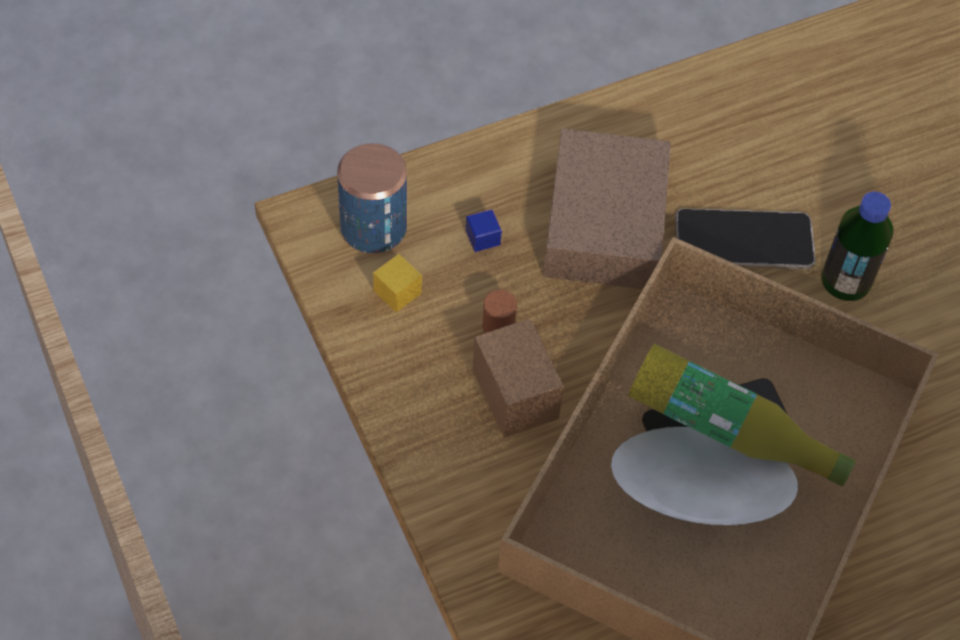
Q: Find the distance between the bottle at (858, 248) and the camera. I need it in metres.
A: 1.83 meters
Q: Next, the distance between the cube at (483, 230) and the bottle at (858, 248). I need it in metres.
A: 0.40 meters
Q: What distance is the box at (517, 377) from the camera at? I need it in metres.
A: 1.76 meters
